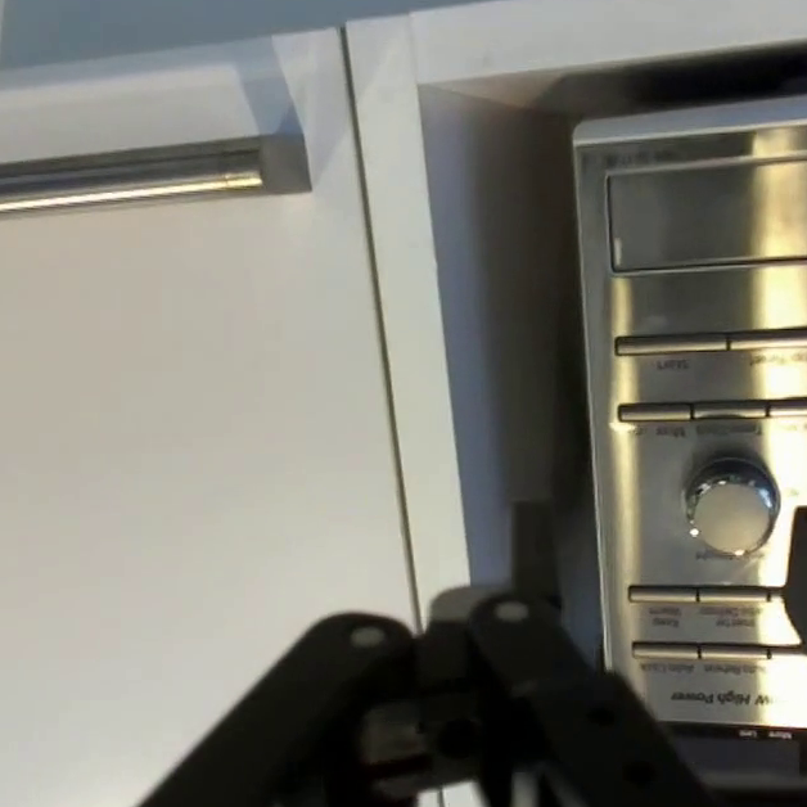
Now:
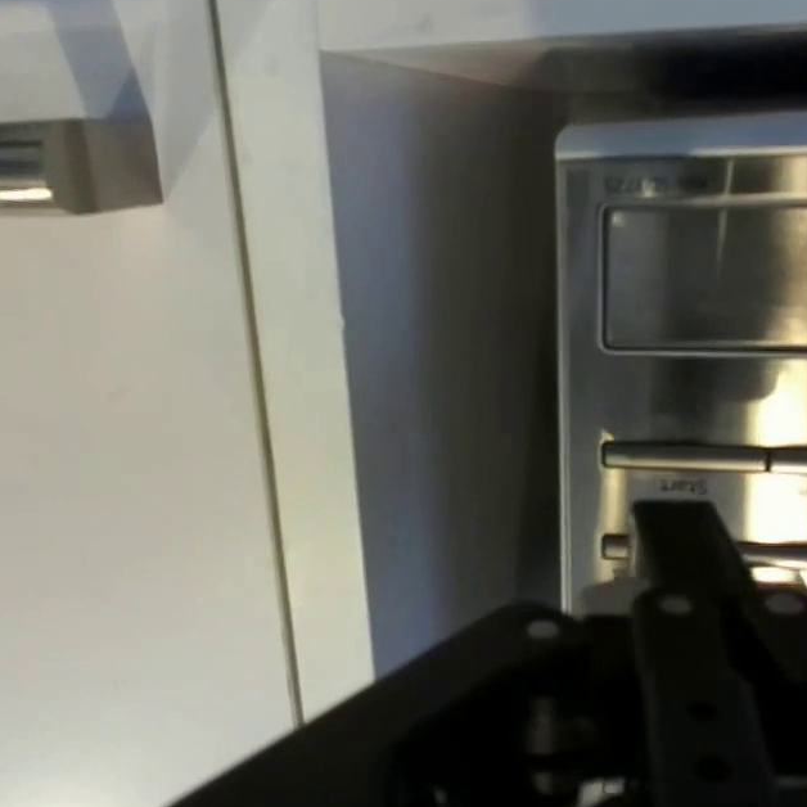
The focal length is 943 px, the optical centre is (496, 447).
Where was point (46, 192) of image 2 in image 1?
[257, 179]
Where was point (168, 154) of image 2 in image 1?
[315, 158]
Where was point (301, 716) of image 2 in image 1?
[410, 556]
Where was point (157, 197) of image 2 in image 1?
[308, 187]
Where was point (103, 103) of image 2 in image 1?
[272, 126]
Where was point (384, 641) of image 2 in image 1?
[469, 496]
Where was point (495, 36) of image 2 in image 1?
[532, 68]
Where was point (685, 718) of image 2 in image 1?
on the gripper
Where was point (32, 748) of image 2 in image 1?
[211, 601]
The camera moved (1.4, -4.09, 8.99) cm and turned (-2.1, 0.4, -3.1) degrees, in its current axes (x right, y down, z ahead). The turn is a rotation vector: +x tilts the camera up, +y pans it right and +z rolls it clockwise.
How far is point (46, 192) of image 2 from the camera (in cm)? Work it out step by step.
In image 1: (257, 179)
Lens distortion: small
With the camera's turn undone = (257, 179) rotated by (2.1, -0.4, 3.1) degrees = (263, 128)
Shift in x = 263 - 46 = 217 px
Pixels from centre = 263 - 496 = -233 px
Depth = (focal length · move right - pixels from centre · move ahead) / shift = (943 · 1.4 - (-233) · 8.99) / 217 = (1320.2 - (-2094.67)) / 217 = 3414.87 / 217 = 15.7 cm
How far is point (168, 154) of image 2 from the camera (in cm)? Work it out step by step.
In image 1: (315, 158)
Lens distortion: small
With the camera's turn undone = (315, 158) rotated by (2.1, -0.4, 3.1) degrees = (323, 110)
Shift in x = 323 - 168 = 155 px
Pixels from centre = 323 - 496 = -173 px
Depth = (focal length · move right - pixels from centre · move ahead) / shift = (943 · 1.4 - (-173) · 8.99) / 155 = (1320.2 - (-1555.27)) / 155 = 2875.47 / 155 = 18.6 cm
